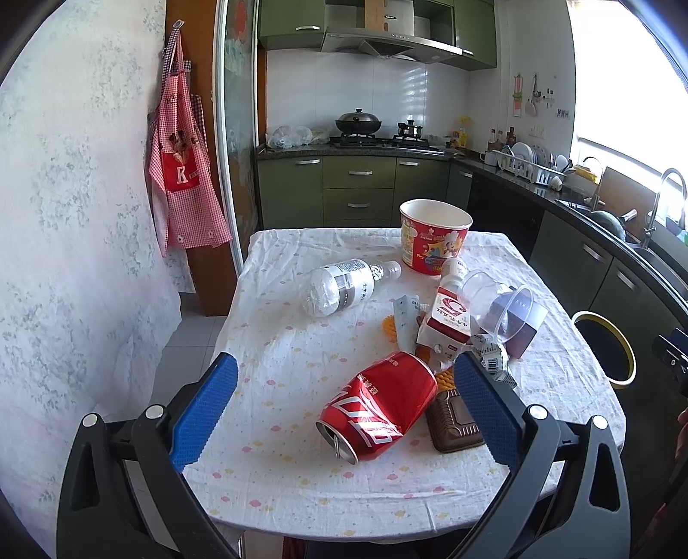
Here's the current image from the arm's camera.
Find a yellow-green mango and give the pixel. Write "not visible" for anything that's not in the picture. not visible
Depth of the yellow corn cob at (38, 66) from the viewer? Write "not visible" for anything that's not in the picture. not visible
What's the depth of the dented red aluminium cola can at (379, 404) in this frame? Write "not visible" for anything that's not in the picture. 8.5 inches.
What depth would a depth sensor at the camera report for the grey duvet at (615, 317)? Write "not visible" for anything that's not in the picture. not visible
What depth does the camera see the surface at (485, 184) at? 49.5 inches.
